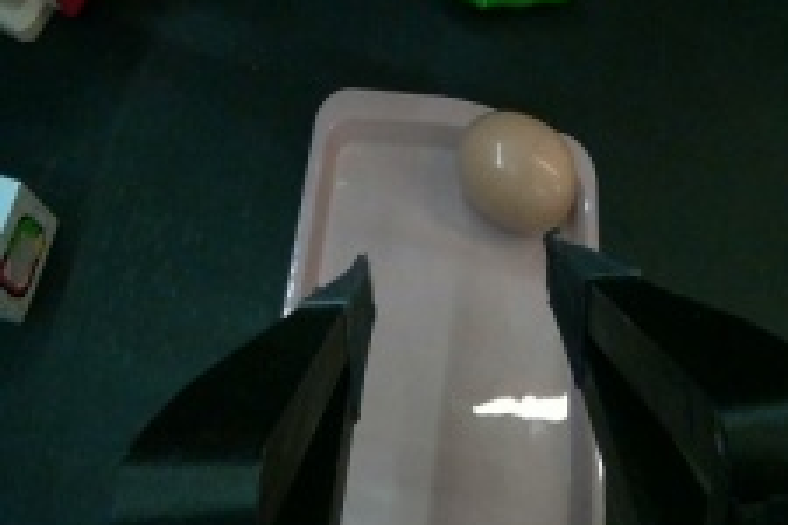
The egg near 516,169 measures 0.054 m across.
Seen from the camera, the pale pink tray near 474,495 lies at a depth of 0.245 m.
